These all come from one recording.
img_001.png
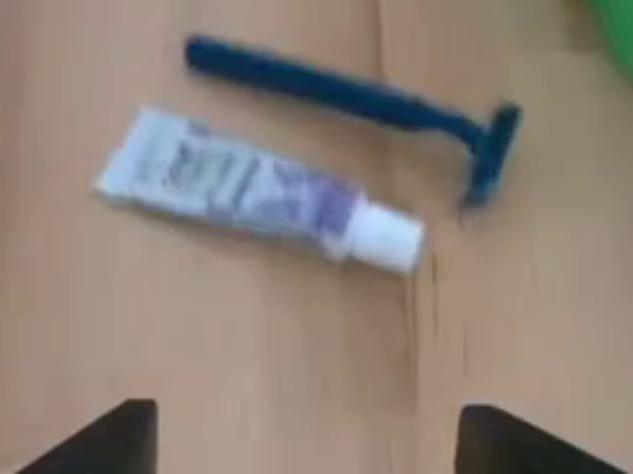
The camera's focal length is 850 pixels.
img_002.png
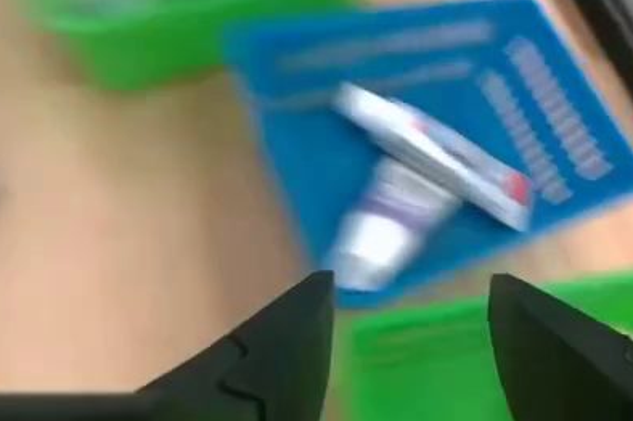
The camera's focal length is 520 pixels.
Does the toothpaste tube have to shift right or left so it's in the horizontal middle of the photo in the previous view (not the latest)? Right
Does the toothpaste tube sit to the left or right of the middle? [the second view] Right
